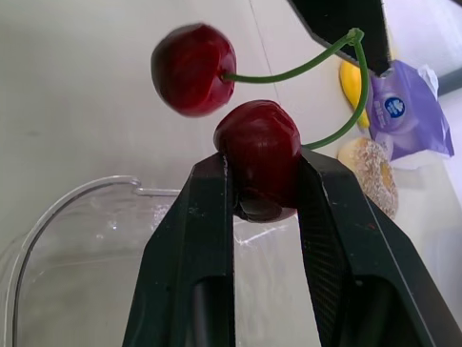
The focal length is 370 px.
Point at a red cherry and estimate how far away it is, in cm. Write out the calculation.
Position in the image: (190, 60)
Edge pixels: (193, 25), (193, 115)
Size in pixels = 115 - 25 = 90 px
Real size ≈ 3.0 cm
Depth = focal length · real size / size in pixels = 370 · 3.0 / 90 = 12.3 cm
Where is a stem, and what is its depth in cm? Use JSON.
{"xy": [231, 76], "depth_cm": 12.5}
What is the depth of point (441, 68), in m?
0.703
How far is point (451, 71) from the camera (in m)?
0.690
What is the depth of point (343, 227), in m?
0.064
